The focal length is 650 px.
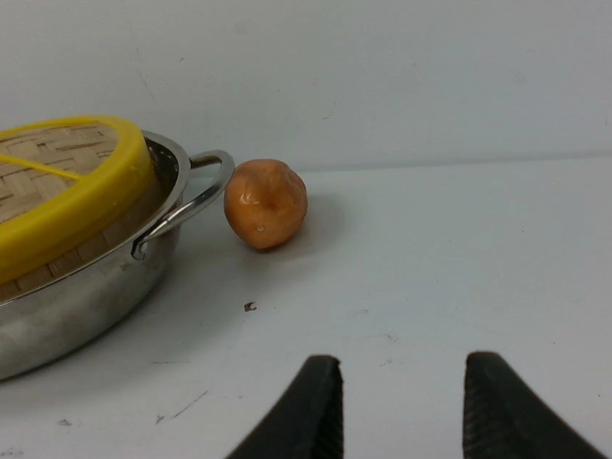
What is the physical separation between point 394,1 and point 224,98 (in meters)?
0.17

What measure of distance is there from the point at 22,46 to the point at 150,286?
279 millimetres

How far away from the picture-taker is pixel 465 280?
41.8 cm

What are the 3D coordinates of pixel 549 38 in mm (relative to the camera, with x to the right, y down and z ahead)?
(188, -148, 491)

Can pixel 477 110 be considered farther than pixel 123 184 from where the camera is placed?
Yes

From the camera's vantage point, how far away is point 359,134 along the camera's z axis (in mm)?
571

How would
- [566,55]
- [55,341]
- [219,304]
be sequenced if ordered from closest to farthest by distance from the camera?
[55,341], [219,304], [566,55]

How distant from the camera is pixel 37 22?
22.50 inches

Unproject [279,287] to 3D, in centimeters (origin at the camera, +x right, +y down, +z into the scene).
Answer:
(-1.8, 3.9, 44.6)

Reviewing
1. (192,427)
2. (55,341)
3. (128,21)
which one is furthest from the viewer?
(128,21)

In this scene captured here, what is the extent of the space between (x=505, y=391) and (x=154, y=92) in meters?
0.54

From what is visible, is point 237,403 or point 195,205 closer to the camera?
point 237,403

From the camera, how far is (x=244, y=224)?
46.1 cm

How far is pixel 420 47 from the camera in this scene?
51.6 centimetres

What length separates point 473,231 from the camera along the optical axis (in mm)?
466

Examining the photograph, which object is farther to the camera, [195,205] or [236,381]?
[195,205]

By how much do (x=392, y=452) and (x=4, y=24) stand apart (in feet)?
1.58

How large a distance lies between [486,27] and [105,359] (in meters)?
0.36

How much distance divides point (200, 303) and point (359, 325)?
113mm

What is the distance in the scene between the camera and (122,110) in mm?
603

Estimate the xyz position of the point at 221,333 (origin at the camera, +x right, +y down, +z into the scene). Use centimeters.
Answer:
(-5.2, 6.4, 41.5)

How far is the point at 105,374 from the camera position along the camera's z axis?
40.0cm

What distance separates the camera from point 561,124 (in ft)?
1.73
